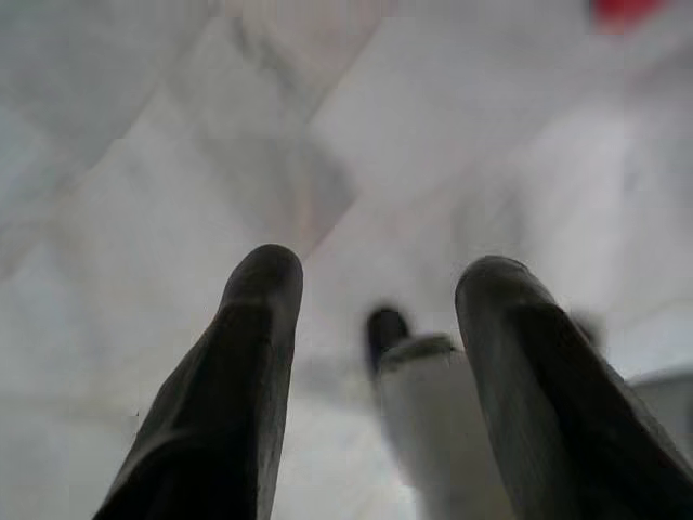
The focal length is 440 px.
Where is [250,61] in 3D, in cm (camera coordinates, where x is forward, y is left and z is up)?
(62.1, 13.9, 27.5)

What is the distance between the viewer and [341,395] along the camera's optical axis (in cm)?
64.0

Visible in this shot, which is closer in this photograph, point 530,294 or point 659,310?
point 530,294

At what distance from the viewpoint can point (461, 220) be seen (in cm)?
62.8

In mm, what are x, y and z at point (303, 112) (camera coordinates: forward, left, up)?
(623, 65, 204)

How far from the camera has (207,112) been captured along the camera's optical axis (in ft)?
2.054

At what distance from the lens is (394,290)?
633mm

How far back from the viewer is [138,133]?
24.99 inches

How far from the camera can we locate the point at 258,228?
63.2 cm

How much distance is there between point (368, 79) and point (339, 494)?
0.599m

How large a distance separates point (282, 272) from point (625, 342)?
689 millimetres

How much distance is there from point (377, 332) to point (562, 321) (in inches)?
21.87

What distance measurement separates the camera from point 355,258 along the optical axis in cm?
63.1

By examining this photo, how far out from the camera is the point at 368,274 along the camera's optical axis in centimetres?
63.2

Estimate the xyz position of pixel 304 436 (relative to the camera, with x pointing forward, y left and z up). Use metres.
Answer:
(0.644, 0.065, -0.259)

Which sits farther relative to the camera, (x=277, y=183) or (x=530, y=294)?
(x=277, y=183)

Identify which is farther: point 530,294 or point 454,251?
point 454,251

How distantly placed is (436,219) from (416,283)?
0.311 feet

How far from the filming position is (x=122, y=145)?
25.11 inches

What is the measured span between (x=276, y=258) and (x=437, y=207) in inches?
21.65

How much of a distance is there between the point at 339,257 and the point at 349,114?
20.1 centimetres
